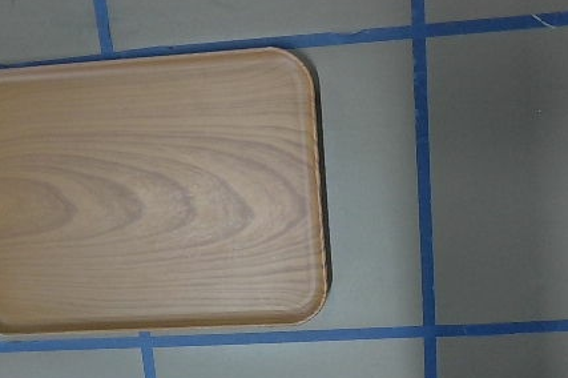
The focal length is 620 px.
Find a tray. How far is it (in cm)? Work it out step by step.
Position in the image: (139, 192)
Edges: (122, 60), (143, 328)
Size in the image = √((143 - 122)² + (328 - 60)²) = 269 px
True size ≈ 22.6 cm
Depth = focal length × true size / size in the image = 620 × 22.6 / 269 = 52.1 cm
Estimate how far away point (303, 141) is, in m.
0.49
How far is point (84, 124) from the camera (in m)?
0.50
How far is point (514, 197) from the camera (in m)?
0.48
